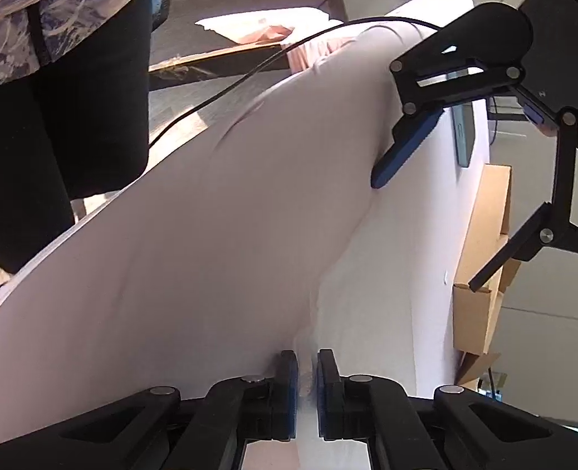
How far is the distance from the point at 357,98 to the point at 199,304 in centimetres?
14.8

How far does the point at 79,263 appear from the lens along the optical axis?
0.337 ft

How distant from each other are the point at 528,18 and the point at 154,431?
246 mm

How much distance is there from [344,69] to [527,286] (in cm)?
222.1

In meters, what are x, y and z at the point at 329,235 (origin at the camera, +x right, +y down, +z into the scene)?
(0.020, 0.000, 0.208)

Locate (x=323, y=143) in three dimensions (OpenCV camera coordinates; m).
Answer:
(0.016, -0.045, 0.199)

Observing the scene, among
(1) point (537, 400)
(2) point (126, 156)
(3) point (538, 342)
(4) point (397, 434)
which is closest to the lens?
(4) point (397, 434)

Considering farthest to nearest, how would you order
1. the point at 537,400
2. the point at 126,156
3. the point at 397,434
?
the point at 537,400 > the point at 126,156 > the point at 397,434

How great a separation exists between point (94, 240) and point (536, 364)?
2.895 metres

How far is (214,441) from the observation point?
2.64 inches

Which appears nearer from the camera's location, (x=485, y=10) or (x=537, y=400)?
(x=485, y=10)

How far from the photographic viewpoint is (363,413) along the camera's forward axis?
0.091 meters

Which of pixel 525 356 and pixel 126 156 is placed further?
pixel 525 356

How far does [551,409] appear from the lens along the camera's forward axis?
247.9 centimetres

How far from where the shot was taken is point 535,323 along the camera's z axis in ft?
6.945

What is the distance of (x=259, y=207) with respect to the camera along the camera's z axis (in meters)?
0.164

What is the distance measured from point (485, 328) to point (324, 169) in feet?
1.506

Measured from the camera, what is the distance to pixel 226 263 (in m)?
0.148

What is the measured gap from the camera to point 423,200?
1.133 ft

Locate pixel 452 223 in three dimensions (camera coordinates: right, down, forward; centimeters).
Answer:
(19.5, -1.5, 47.1)

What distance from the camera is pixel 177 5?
1.006m

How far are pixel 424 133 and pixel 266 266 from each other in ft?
0.421

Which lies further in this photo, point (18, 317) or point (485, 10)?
point (485, 10)
